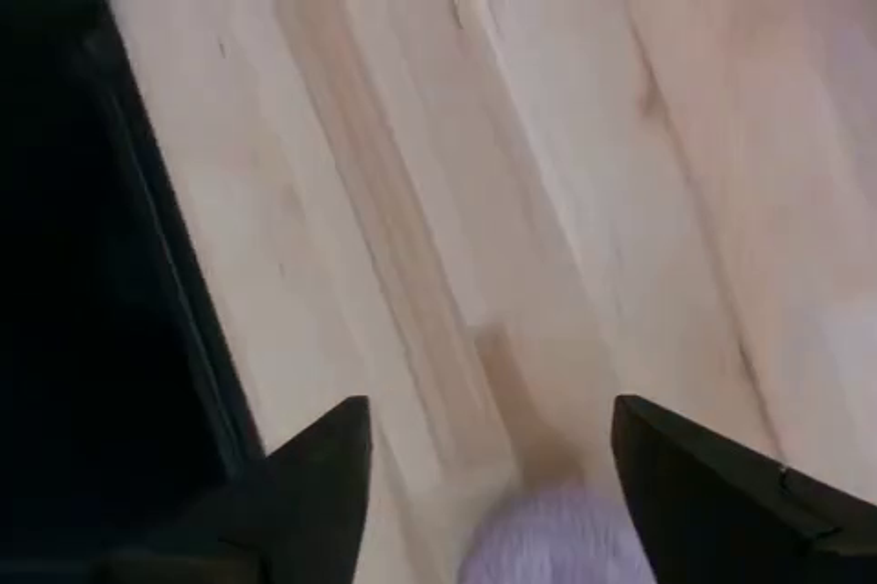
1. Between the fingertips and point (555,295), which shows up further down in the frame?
the fingertips
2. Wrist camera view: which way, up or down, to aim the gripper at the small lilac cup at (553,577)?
down
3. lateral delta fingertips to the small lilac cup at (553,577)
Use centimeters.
right by 1.9 centimetres
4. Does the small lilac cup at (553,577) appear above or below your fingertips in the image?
below
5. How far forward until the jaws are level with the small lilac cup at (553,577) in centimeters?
3.9 centimetres
